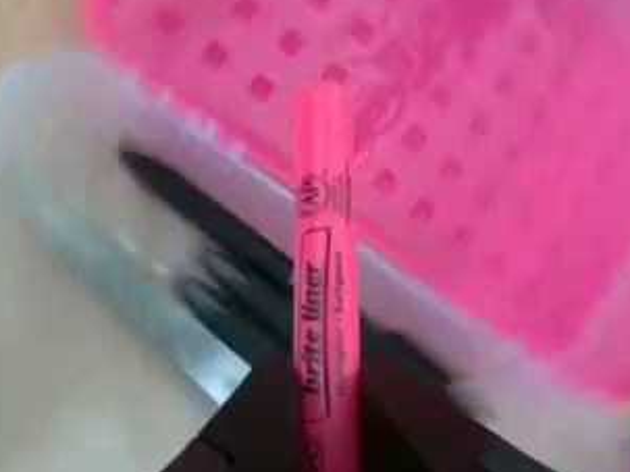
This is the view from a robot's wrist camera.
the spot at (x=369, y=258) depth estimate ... 0.213 metres
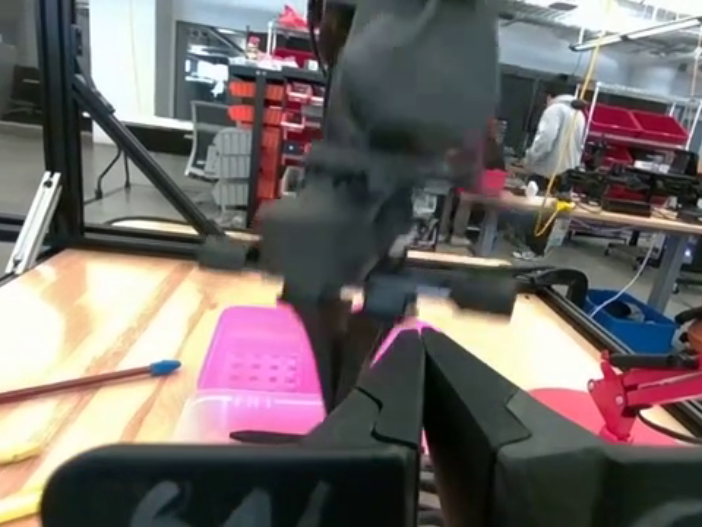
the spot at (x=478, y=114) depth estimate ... 0.187 metres
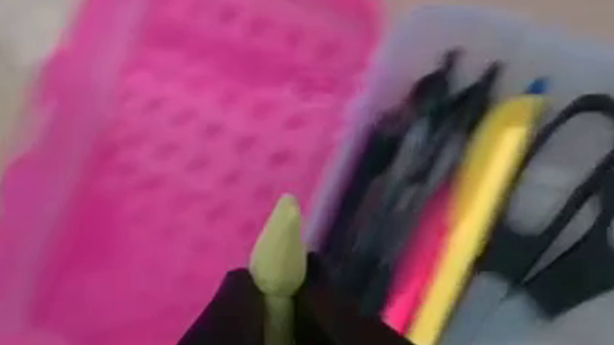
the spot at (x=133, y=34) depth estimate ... 0.305 metres
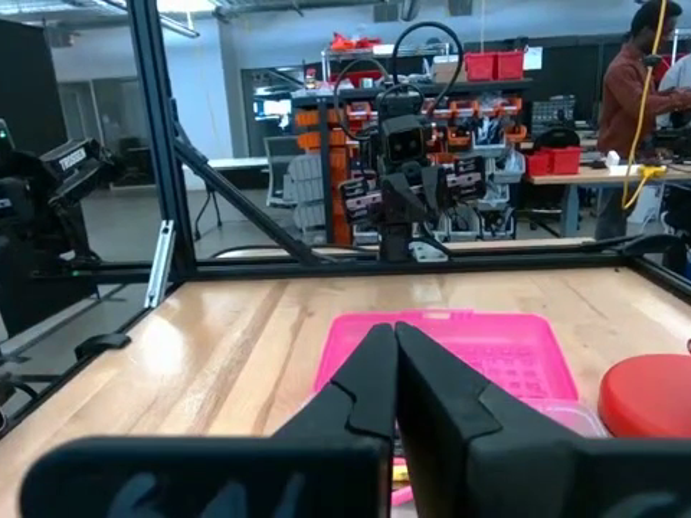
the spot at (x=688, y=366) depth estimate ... 0.397 metres
